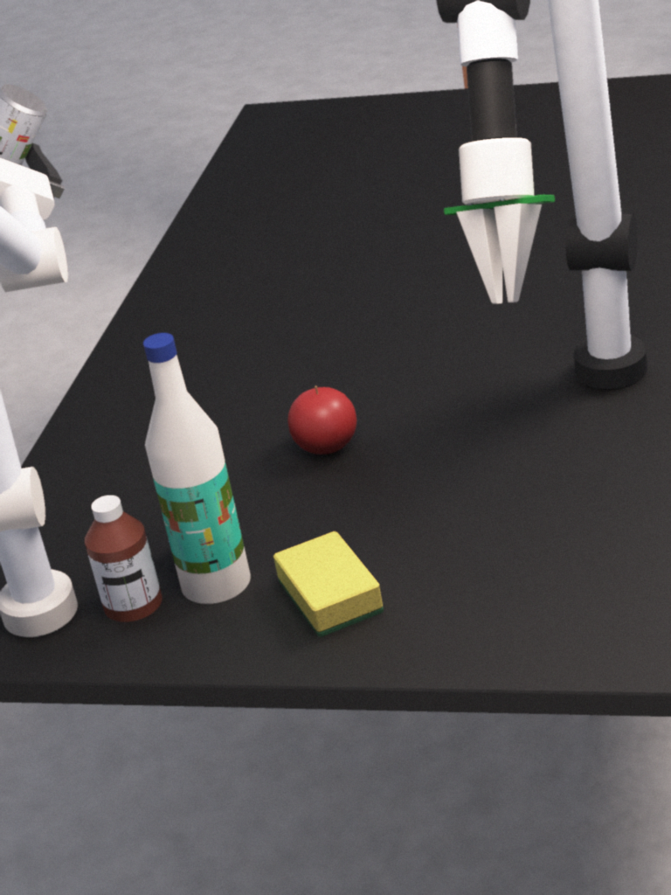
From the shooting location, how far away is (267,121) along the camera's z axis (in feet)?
9.557

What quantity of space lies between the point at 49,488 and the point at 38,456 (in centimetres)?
8.0

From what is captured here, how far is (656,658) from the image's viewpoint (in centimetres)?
158.4

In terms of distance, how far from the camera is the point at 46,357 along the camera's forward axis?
3.789 m

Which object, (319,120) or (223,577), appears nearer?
(223,577)

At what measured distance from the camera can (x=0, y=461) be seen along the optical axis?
1.669 metres

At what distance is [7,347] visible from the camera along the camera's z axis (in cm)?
386.3

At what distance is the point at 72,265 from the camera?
419.1cm

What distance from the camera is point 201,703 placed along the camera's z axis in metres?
1.665

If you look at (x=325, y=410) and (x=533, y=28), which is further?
(x=533, y=28)

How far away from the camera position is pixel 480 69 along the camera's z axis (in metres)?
1.474

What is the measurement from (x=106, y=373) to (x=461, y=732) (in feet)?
2.628

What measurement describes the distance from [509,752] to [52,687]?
0.994m

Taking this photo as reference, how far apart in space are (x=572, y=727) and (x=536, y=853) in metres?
0.258

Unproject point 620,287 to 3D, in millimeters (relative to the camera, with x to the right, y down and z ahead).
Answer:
(335, -188, 1947)

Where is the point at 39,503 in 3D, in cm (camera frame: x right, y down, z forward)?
(-30.6, 5.8, 171.5)

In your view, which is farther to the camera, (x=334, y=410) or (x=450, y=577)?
(x=334, y=410)
